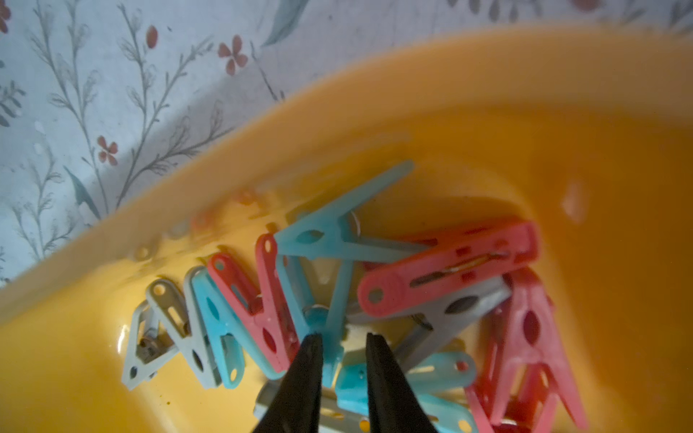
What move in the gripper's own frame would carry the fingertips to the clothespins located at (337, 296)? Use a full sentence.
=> My fingers reach the clothespins located at (337, 296) once I move 0.3 cm left, 1.8 cm up and 0.9 cm forward.
